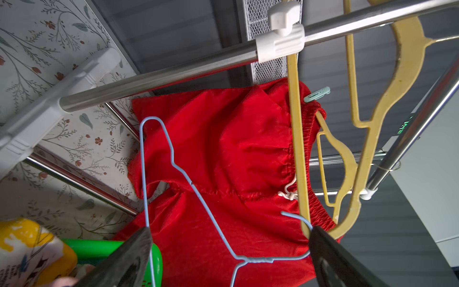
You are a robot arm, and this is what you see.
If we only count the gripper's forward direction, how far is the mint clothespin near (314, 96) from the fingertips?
~0.301 metres.
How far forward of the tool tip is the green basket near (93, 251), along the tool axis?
~0.075 metres.
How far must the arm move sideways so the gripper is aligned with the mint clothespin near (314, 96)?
Right by 0.190 metres.
